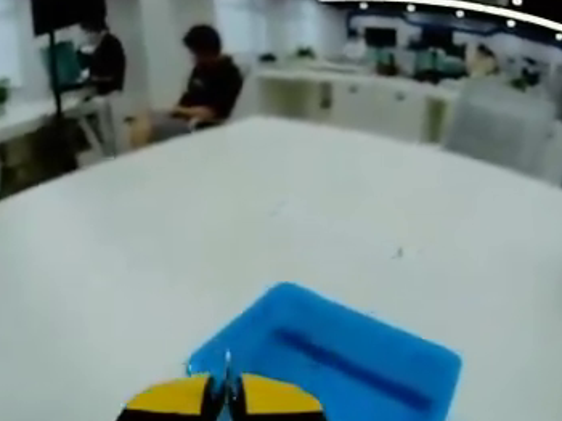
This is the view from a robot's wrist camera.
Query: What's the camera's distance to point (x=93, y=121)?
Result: Looks like 198.7 cm.
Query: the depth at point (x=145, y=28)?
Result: Estimated at 331.2 cm.
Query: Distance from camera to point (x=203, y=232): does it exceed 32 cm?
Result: yes
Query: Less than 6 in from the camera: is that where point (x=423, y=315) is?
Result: no
